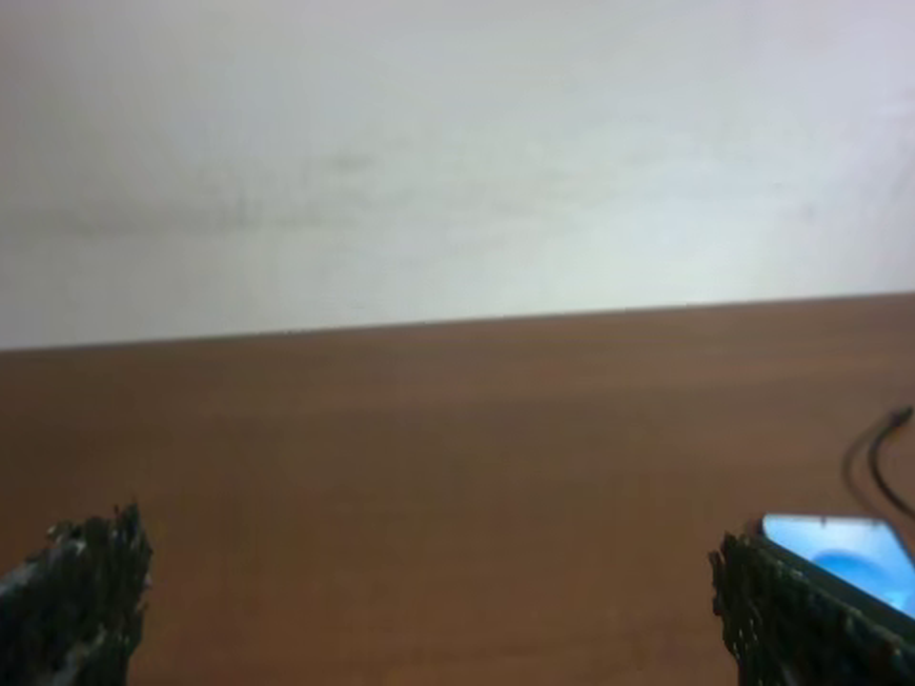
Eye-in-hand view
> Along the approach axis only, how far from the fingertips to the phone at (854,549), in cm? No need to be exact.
Approximately 20 cm.
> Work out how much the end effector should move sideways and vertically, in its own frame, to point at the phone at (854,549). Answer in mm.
241 mm to the right, 193 mm down.
